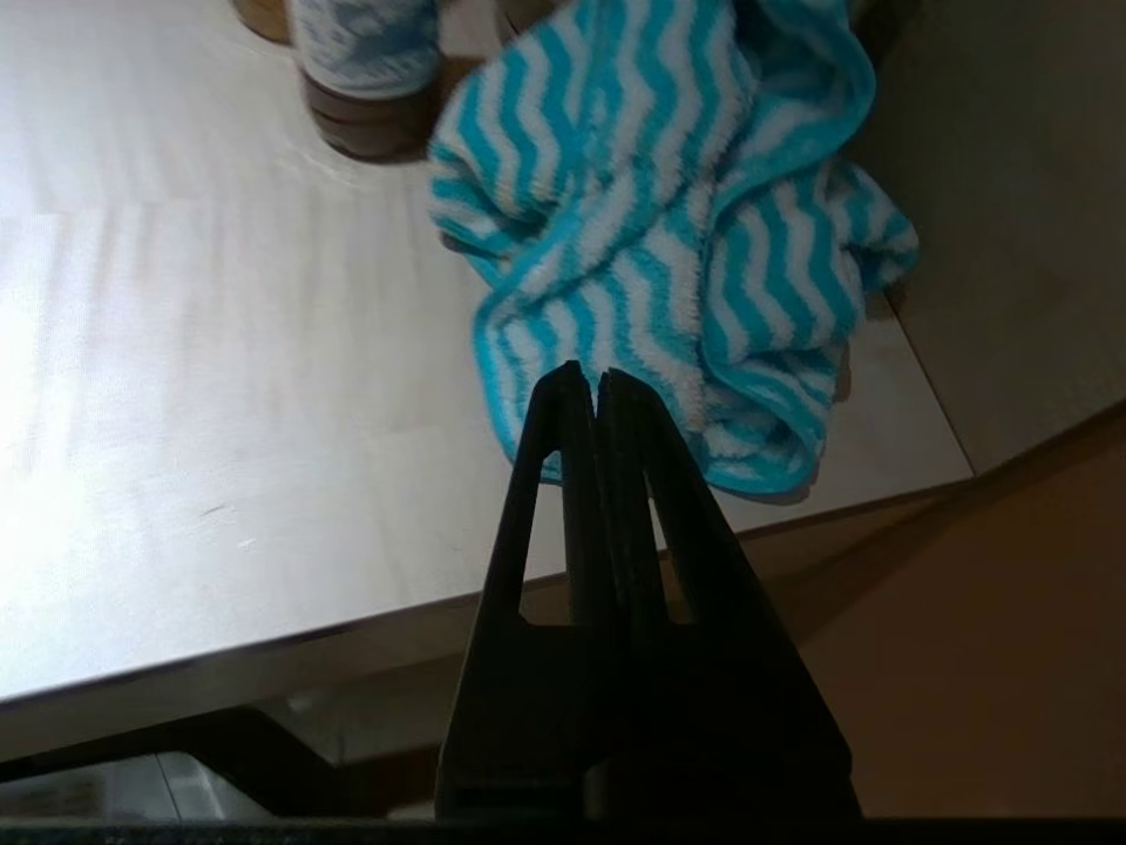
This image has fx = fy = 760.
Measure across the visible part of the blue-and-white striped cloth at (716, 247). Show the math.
Physical size ≈ 19.9 cm
Edges: (459, 247), (916, 247)
Apparent size = 916 - 459 = 457 px
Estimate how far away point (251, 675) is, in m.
0.299
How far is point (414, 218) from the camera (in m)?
0.354
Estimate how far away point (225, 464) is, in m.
0.298
